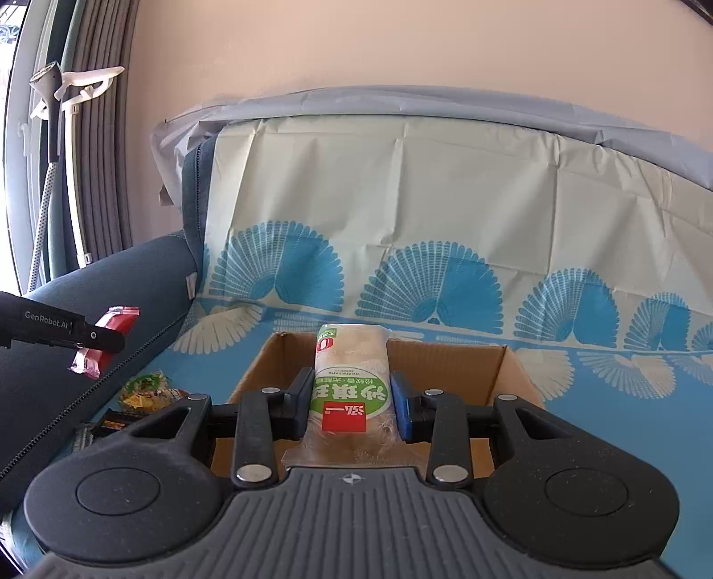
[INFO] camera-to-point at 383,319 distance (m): 0.595
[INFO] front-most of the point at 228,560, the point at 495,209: point at 228,560
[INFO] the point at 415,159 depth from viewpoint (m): 0.575
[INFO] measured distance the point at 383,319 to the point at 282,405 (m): 0.504
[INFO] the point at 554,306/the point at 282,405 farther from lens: point at 554,306
